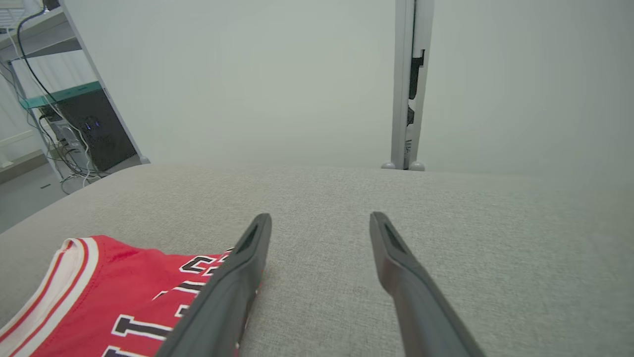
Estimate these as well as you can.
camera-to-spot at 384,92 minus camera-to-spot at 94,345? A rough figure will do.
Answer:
17 inches.
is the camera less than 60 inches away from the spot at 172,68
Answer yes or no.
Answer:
Yes.
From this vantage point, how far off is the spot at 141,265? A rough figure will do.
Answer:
8 inches.
